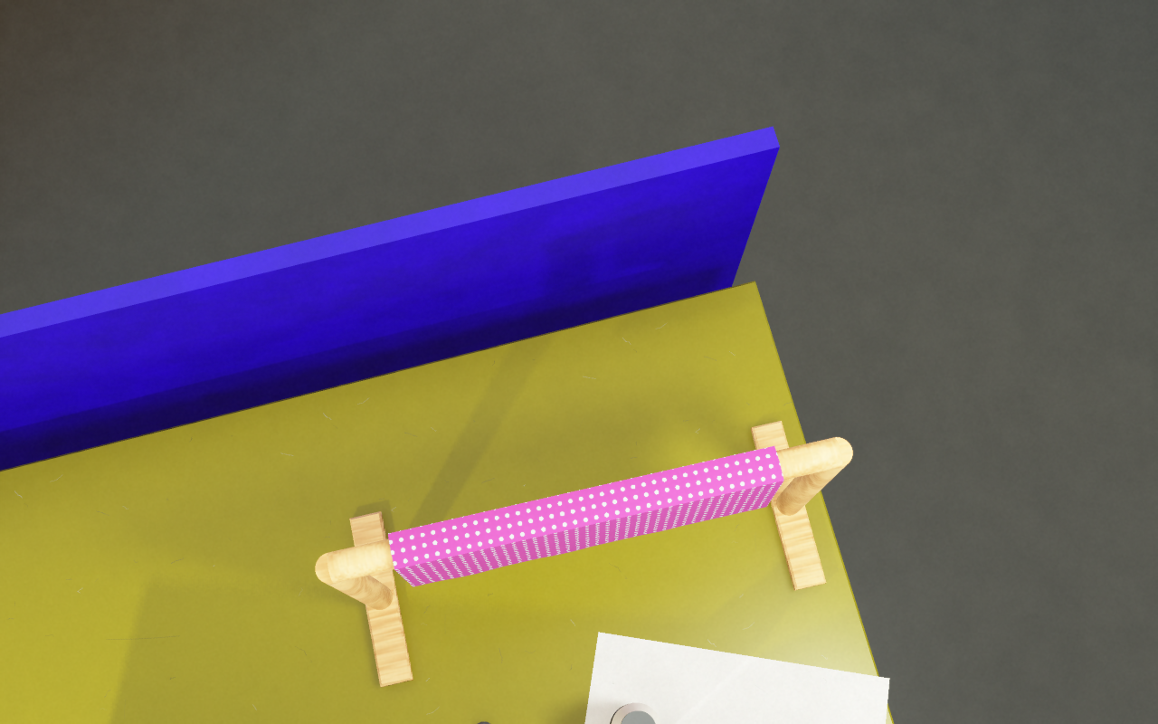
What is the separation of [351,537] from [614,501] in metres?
0.367

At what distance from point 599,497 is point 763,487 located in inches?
4.95

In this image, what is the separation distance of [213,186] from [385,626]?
123.1 cm

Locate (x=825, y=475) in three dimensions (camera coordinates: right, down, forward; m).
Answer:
(0.196, 0.090, 1.035)

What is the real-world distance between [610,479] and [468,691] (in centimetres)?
24.0

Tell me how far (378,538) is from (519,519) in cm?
30.0

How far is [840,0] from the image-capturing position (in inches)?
90.99

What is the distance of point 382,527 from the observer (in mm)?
1236

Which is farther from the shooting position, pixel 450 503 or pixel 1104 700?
pixel 1104 700

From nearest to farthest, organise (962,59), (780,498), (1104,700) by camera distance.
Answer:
(780,498), (1104,700), (962,59)

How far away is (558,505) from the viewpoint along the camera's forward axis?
97.8 centimetres

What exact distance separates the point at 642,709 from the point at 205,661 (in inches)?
16.44

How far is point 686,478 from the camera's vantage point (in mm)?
983

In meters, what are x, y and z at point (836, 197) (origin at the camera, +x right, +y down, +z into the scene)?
(0.438, -0.279, 2.212)

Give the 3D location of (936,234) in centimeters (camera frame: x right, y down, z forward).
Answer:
(60.3, -21.4, 219.3)

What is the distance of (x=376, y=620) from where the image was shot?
1.212 metres

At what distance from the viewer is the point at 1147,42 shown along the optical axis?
228.7 cm

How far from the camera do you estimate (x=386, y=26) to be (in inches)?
90.56

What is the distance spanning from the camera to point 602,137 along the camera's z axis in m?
2.243

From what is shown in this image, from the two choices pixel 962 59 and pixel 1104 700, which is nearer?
pixel 1104 700

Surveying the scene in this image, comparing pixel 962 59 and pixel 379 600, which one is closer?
pixel 379 600

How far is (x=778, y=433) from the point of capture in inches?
49.53

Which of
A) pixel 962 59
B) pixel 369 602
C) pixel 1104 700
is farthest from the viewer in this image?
pixel 962 59
